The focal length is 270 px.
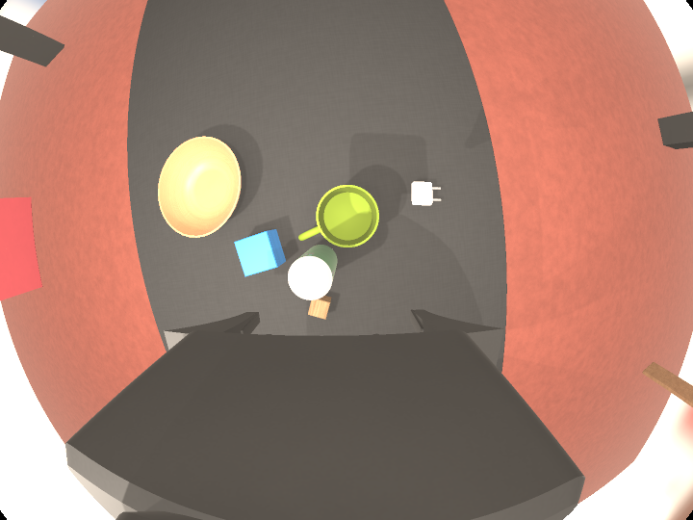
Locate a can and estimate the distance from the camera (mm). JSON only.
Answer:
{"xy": [313, 273], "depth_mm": 301}

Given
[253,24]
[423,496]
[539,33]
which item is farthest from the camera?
[539,33]

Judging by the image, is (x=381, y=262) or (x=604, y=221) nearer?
(x=381, y=262)

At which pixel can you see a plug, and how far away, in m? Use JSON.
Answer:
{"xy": [423, 193], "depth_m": 0.394}

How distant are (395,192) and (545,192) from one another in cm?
108.7

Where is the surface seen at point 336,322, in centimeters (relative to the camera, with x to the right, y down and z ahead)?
(-1.8, 10.7, 45.2)

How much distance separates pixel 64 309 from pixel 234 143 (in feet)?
6.985

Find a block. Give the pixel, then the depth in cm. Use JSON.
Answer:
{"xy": [320, 307], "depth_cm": 41.6}

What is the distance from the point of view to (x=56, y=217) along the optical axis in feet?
3.428

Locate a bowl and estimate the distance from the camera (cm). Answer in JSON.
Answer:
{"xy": [199, 187], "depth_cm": 41.2}

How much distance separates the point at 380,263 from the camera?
0.434 m

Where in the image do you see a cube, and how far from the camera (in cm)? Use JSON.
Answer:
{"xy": [260, 252], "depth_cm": 37.7}

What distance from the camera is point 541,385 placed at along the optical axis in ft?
3.890

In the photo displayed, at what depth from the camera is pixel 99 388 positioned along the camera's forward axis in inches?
49.51

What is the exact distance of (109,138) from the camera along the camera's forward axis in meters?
0.973

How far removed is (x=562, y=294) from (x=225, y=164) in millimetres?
1568

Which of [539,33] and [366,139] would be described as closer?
[366,139]

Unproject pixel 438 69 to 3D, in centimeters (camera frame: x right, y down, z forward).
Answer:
(16.6, -34.4, 37.6)

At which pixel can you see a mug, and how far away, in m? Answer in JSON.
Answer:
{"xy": [346, 217], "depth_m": 0.419}

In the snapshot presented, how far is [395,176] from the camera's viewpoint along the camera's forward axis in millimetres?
411

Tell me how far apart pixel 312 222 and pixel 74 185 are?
6.020 ft

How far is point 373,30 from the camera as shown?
0.364 metres

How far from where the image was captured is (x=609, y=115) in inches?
35.59
